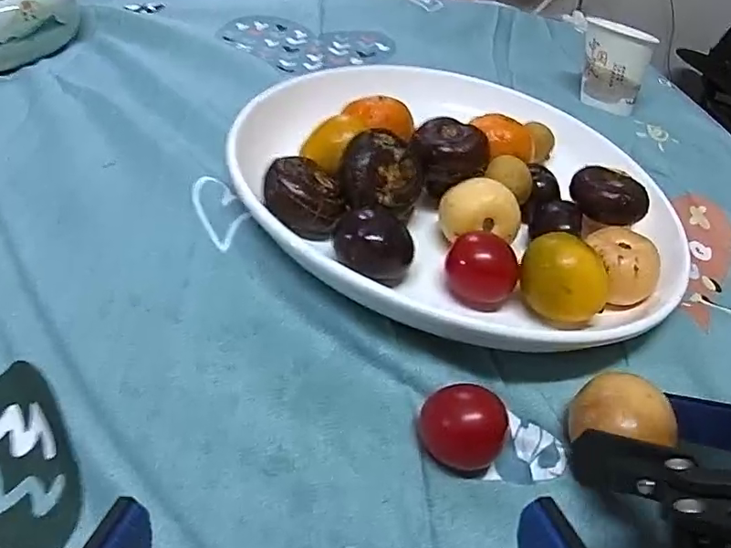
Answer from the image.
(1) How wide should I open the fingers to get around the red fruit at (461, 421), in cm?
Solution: 3.1
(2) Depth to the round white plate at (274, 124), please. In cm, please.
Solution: 30.0
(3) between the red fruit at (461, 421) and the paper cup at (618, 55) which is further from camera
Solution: paper cup
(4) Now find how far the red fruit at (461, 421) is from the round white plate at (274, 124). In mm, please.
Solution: 205
